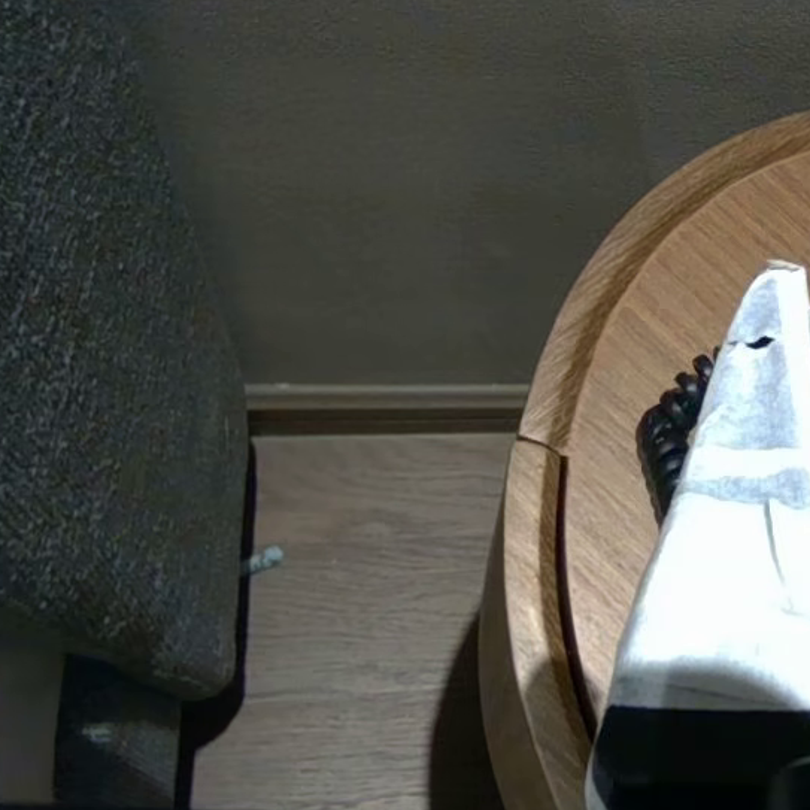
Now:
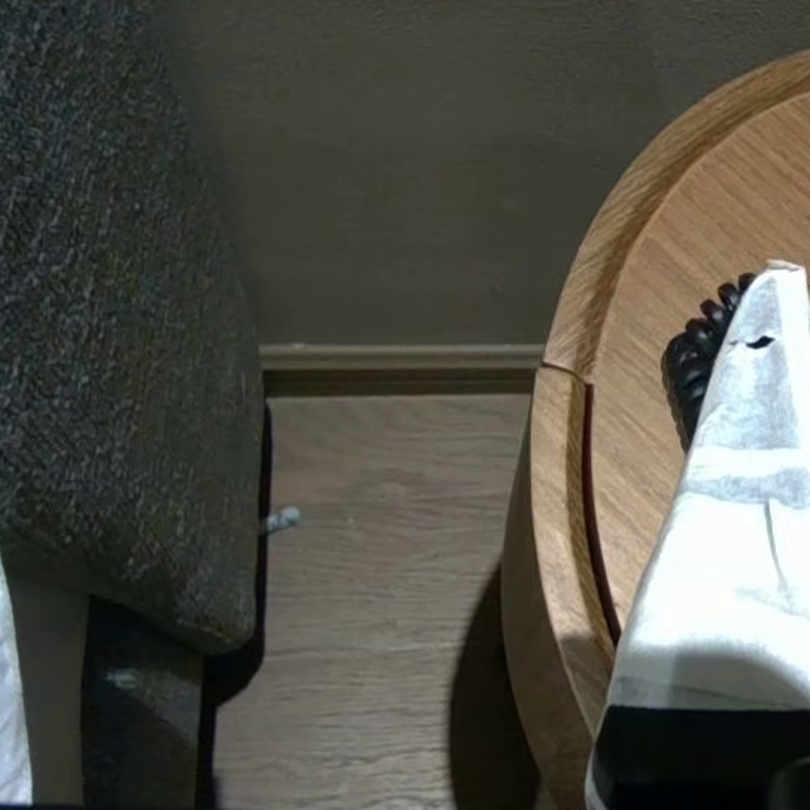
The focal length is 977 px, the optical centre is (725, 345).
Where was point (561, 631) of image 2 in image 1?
[532, 711]
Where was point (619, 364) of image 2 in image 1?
[594, 436]
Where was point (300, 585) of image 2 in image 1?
[282, 626]
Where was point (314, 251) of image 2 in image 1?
[299, 295]
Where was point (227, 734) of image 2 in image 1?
[205, 779]
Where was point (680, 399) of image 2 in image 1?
[655, 470]
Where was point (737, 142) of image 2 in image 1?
[715, 209]
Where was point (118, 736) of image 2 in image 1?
[92, 790]
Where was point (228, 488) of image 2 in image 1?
[209, 535]
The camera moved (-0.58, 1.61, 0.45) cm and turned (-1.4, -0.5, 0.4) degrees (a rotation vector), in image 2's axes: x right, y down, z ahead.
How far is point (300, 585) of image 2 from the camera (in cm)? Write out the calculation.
Match in image 1: (282, 626)
Lens distortion: small
Corrected for the turn = (282, 626) rotated by (1.4, 0.5, -0.4) degrees = (297, 602)
Disparity in y = 602 - 585 = 17 px
Pixels from centre = 602 - 345 = 257 px
Depth = (focal length * move down - pixels from centre * move ahead) / disparity = (977 * 1.61 - 257 * 0.45) / 17 = (1572.97 - 115.65) / 17 = 1457.32 / 17 = 85.7 cm
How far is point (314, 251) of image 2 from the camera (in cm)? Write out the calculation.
Match in image 1: (299, 295)
Lens distortion: small
Corrected for the turn = (299, 295) rotated by (1.4, 0.5, -0.4) degrees = (308, 274)
Disparity in y = 274 - 251 = 23 px
Pixels from centre = 274 - 345 = -71 px
Depth = (focal length * move down - pixels from centre * move ahead) / disparity = (977 * 1.61 - (-71) * 0.45) / 23 = (1572.97 - (-31.95)) / 23 = 1604.92 / 23 = 69.8 cm
